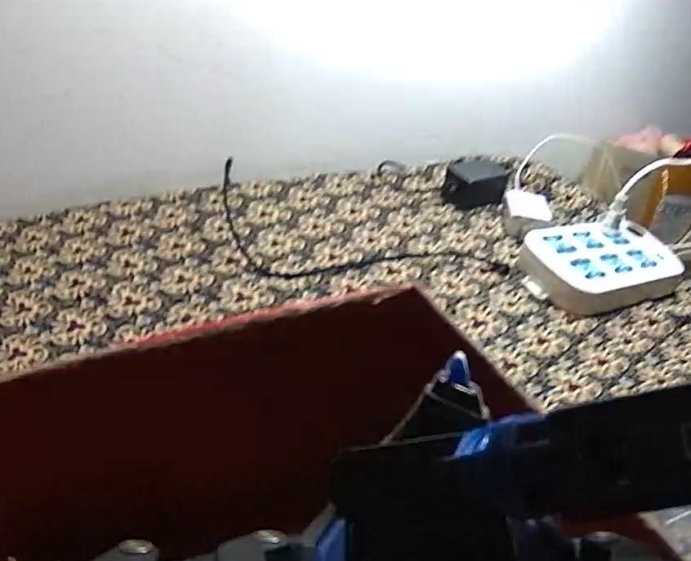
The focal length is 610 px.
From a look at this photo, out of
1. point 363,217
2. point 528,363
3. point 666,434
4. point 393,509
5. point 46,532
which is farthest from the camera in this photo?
point 363,217

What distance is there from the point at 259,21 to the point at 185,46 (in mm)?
70

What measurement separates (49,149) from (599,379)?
0.51 m

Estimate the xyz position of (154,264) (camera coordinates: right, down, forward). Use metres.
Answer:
(-0.154, -0.016, 0.475)

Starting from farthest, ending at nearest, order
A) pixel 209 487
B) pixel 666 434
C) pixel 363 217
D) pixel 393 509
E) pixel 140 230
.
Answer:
pixel 363 217 > pixel 140 230 > pixel 209 487 > pixel 393 509 > pixel 666 434

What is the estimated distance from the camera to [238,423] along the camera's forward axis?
262mm

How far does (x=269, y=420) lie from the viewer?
27.1 centimetres

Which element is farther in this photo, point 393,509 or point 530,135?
point 530,135

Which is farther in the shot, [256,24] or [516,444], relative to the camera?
[256,24]

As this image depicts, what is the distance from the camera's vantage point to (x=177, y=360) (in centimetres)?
23.1

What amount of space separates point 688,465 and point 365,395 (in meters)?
0.22

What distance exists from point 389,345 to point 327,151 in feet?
1.28

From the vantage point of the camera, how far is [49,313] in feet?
1.35

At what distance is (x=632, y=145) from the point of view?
699mm

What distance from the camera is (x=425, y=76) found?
0.63 metres

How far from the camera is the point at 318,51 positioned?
1.850 ft

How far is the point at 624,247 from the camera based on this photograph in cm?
53.9

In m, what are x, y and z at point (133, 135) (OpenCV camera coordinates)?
(-0.198, -0.136, 0.530)

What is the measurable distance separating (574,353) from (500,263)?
0.12m

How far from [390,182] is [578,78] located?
29.7 centimetres

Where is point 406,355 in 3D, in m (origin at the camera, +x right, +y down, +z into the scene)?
(0.029, 0.035, 0.284)

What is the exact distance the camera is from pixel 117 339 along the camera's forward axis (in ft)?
1.30

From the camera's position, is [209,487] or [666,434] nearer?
[666,434]
